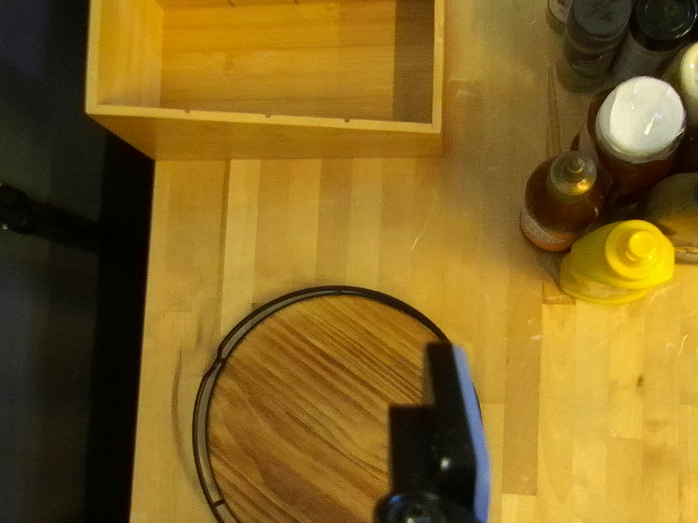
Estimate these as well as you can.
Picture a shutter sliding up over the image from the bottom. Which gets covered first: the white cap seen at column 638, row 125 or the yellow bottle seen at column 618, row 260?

the yellow bottle

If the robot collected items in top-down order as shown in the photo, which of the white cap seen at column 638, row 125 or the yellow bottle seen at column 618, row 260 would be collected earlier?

the white cap

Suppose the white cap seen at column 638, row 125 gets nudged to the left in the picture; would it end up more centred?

yes

